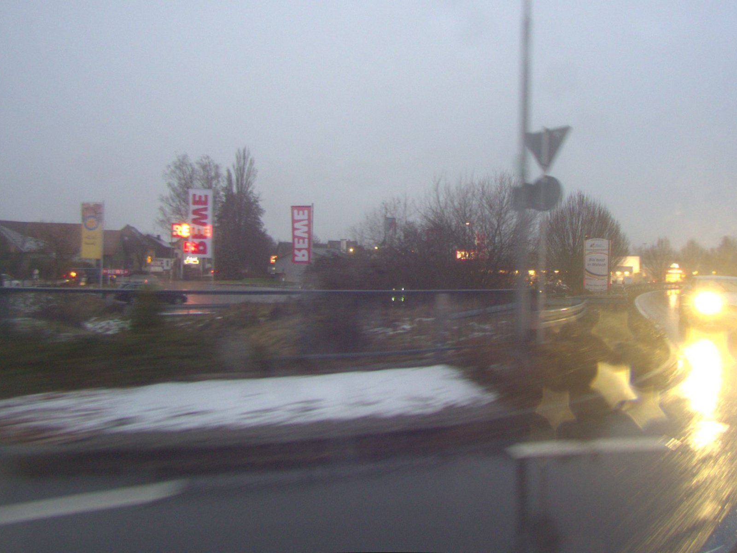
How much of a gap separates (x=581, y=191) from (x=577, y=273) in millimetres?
13078

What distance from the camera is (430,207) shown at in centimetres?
2169

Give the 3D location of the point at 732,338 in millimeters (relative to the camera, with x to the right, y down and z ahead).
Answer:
(9963, 1615, 12112)

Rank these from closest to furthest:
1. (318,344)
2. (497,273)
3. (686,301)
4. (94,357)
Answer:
1. (94,357)
2. (318,344)
3. (686,301)
4. (497,273)

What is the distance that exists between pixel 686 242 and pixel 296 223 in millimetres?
65135

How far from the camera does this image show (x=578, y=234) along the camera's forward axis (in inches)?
1215

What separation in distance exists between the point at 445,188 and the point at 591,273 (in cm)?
778

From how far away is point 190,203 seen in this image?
28078 mm

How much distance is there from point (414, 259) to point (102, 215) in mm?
26013

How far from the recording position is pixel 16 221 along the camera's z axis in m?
81.1

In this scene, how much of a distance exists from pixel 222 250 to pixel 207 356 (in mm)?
60280

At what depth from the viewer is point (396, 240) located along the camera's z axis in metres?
19.8

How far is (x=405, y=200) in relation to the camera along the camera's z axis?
2347 centimetres

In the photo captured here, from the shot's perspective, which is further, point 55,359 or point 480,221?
point 480,221

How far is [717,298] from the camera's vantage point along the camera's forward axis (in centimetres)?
1233

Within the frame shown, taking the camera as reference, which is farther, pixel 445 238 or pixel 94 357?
pixel 445 238

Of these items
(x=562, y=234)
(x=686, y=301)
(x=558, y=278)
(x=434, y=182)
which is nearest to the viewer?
(x=686, y=301)

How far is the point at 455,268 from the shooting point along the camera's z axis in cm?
2197

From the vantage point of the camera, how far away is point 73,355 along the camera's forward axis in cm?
591

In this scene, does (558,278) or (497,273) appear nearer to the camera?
(497,273)

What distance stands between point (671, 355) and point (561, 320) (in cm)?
186

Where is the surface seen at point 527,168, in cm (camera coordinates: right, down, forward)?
(209, -136, 589)

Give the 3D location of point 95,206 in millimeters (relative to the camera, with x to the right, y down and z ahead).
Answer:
(-20273, -5024, 34880)
